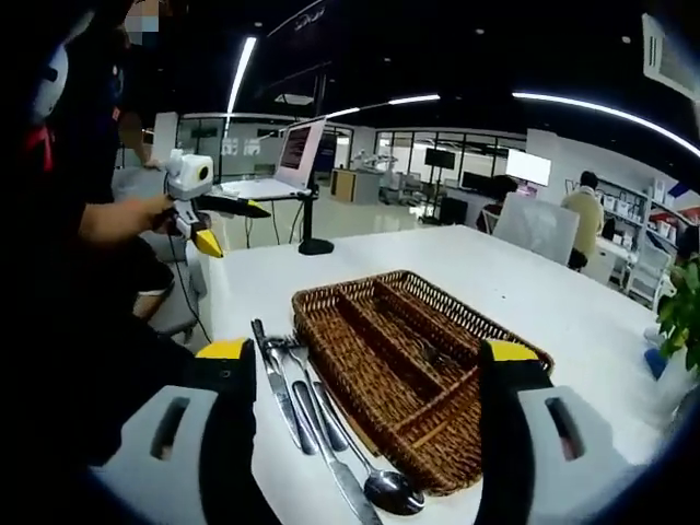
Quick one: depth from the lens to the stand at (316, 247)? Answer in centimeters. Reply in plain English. The camera is separated from the stand at (316, 247) by 63.6 cm.
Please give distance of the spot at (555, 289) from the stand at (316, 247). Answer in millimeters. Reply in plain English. The distance separating the spot at (555, 289) and the stand at (316, 247) is roughly 760 mm.
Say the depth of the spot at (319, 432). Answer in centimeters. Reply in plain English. From the viewpoint of this photo, the spot at (319, 432) is 18.3 cm away.
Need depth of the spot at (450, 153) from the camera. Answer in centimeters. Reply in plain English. From the lens, the spot at (450, 153) is about 375.0 cm away.
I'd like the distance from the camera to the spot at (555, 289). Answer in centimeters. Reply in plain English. The distance between the lens and the spot at (555, 289) is 53.5 cm.
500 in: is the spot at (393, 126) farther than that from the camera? No
